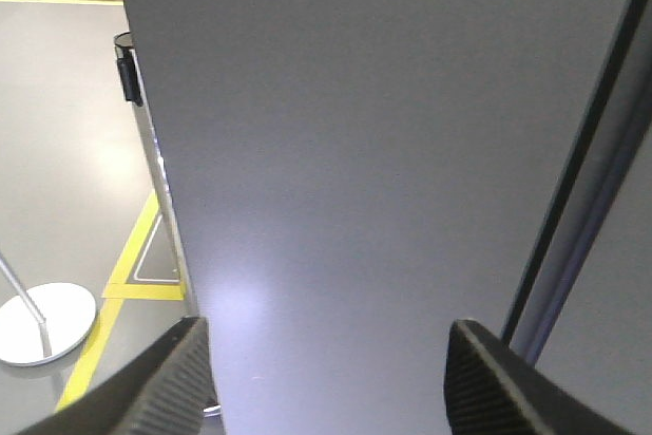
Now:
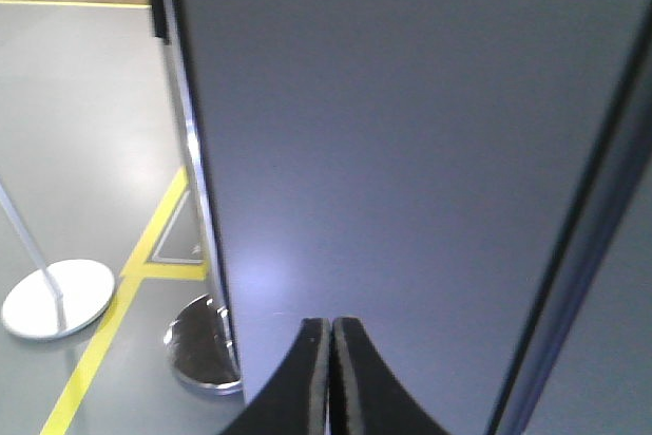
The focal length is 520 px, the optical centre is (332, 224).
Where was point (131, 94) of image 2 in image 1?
[102, 101]
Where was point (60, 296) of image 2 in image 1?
[43, 320]
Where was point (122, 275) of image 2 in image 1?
[104, 296]
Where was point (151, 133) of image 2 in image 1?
[125, 143]
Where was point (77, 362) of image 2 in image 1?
[64, 387]
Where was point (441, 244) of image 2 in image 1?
[401, 314]
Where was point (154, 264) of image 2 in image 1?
[135, 284]
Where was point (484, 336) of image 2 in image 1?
hidden
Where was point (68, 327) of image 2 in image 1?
[52, 353]
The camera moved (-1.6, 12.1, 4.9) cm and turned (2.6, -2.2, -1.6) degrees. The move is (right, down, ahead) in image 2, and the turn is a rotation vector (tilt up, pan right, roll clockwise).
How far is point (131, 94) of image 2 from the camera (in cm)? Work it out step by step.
Same point in image 1: (102, 101)
Lens distortion: small
Without the rotation = (102, 101) rotated by (-2.6, 2.2, 1.6) degrees = (131, 121)
Parallax in y = 121 - 94 = 27 px
Pixels from centre = 121 - 224 = -103 px
Depth = (focal length * move down - pixels from centre * move ahead) / parallax = (520 * 12.1 - (-103) * 4.9) / 27 = (6292 - (-504.7)) / 27 = 6796.7 / 27 = 251.7 cm
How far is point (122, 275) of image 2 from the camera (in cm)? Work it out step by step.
Same point in image 1: (104, 296)
Lens distortion: small
Without the rotation = (104, 296) rotated by (-2.6, 2.2, 1.6) degrees = (124, 313)
Parallax in y = 313 - 275 = 38 px
Pixels from centre = 313 - 224 = 89 px
Depth = (focal length * move down - pixels from centre * move ahead) / parallax = (520 * 12.1 - 89 * 4.9) / 38 = (6292 - 436.1) / 38 = 5855.9 / 38 = 154.1 cm
